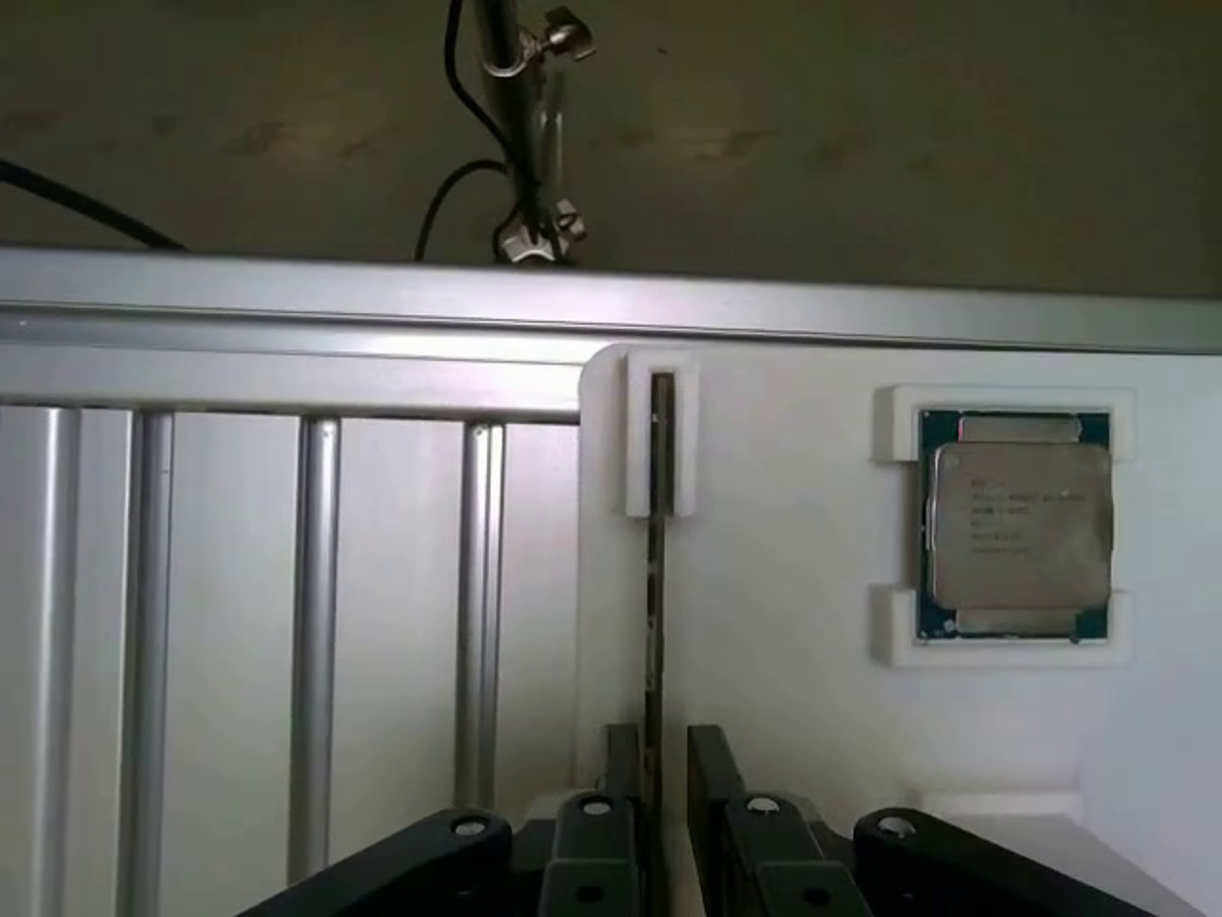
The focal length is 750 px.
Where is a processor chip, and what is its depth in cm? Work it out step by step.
Location: (1016, 486)
Opposite edges: (1015, 637), (1017, 416)
Size in pixels = √((1017 - 1015)² + (637 - 416)²) = 221 px
Physical size ≈ 5.1 cm
Depth = focal length × physical size / size in pixels = 750 × 5.1 / 221 = 17.3 cm
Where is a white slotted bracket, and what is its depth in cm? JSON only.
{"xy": [642, 363], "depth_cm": 15.6}
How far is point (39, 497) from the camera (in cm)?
17.9
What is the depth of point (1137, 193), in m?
1.105
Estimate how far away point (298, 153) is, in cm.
104.6
